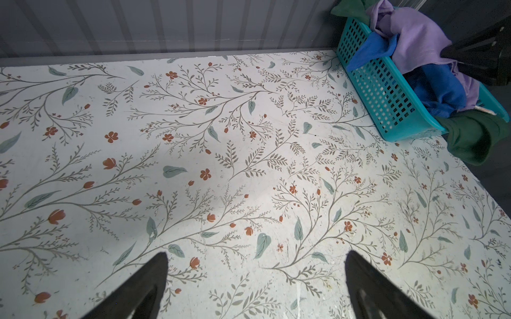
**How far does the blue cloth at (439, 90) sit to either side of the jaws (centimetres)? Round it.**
right 32 centimetres

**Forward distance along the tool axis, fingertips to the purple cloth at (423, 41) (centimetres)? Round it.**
roughly 30 centimetres

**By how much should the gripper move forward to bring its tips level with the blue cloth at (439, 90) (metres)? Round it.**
roughly 0.26 metres

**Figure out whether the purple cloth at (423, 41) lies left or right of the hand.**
right

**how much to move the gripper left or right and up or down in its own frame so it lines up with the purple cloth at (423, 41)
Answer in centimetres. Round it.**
right 30 centimetres and up 12 centimetres

